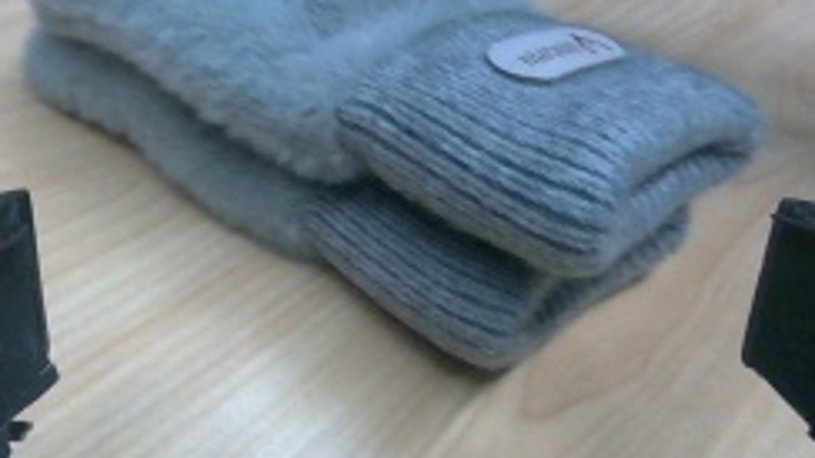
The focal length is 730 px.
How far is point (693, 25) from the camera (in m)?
0.342
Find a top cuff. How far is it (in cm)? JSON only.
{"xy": [552, 51], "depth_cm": 15.5}
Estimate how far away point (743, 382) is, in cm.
16.5
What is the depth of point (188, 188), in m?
0.213
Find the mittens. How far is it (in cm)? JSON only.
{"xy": [288, 48], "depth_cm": 17.8}
